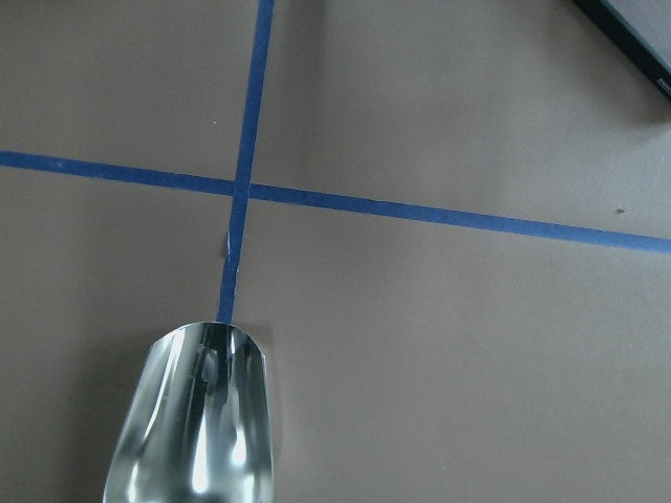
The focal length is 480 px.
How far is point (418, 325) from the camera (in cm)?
32.9
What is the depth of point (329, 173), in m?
0.33
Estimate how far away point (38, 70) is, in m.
0.31
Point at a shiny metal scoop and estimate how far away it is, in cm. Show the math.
Location: (194, 444)
Opposite edges: (129, 412), (267, 412)
Apparent span = 267 - 129 = 138 px
Physical span ≈ 8.4 cm
Distance = focal length × physical span / apparent span = 480 × 8.4 / 138 = 29.2 cm
